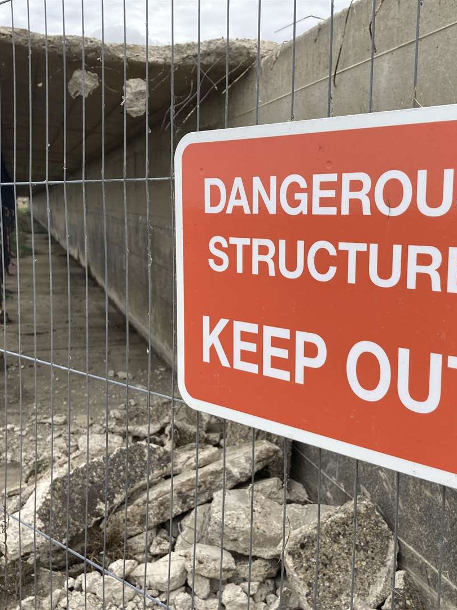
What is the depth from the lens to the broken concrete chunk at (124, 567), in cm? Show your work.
Edges: (108, 566), (137, 566)
Real span across the line of sight ≈ 14.4 cm
Span in the image = 137 - 108 = 29 px
Focal length ≈ 660 px
Depth = focal length × real span / span in the image = 660 × 14.4 / 29 = 327.7 cm
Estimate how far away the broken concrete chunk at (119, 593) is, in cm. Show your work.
Edges: (102, 580), (136, 594)
Real span across the line of sight ≈ 16.5 cm
Span in the image = √((136 - 102)² + (594 - 580)²) = 37 px
Depth = focal length × real span / span in the image = 660 × 16.5 / 37 = 294.3 cm
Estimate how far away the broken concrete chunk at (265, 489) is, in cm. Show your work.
Edges: (248, 487), (283, 501)
Real span across the line of sight ≈ 22.6 cm
Span in the image = √((283 - 248)² + (501 - 487)²) = 38 px
Depth = focal length × real span / span in the image = 660 × 22.6 / 38 = 392.5 cm
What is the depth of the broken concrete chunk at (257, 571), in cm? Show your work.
Edges: (235, 570), (280, 569)
Real span across the line of sight ≈ 22.0 cm
Span in the image = √((280 - 235)² + (570 - 569)²) = 45 px
Depth = focal length × real span / span in the image = 660 × 22.0 / 45 = 322.7 cm
